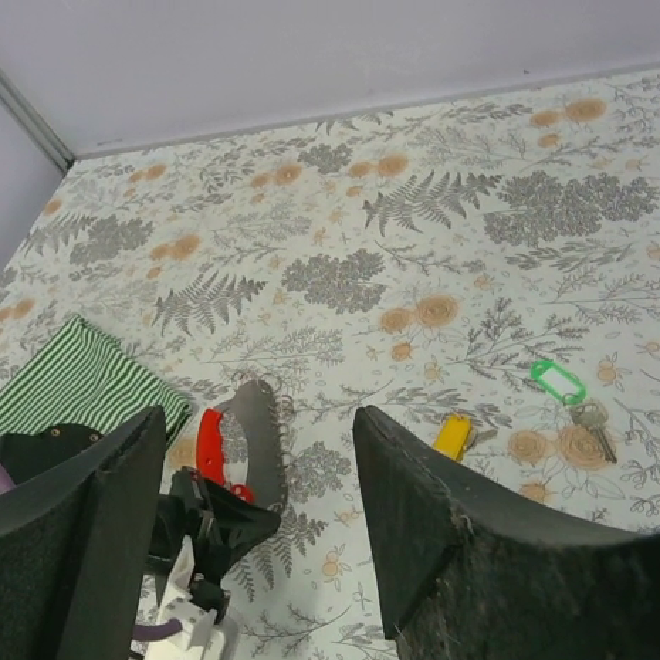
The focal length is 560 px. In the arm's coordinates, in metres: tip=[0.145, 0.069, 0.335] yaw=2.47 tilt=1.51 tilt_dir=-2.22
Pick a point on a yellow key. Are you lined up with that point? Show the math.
Yellow key: at (454, 433)
Going straight down, the gripper lands at: (449, 625)
Offset right in the image ≈ 0.031 m
Offset up in the image ≈ 0.142 m
Image right, in the arm's axes = (cos(yaw), sin(yaw)) = (cos(2.47), sin(2.47)) = (-0.783, 0.622)
Image up, in the arm's axes = (-sin(yaw), cos(yaw)) = (-0.622, -0.783)
Move = offset right × image right + offset up × image up = 0.031 × (-0.783, 0.622) + 0.142 × (-0.622, -0.783) = (-0.113, -0.092) m
New position = tip + move = (0.145, 0.069) + (-0.113, -0.092) = (0.032, -0.023) m
Length of the move = √((-0.113)² + (-0.092)²) = 0.146 m
Lined up (within 0.02 m)? 0.146 ≥ 0.02, so no
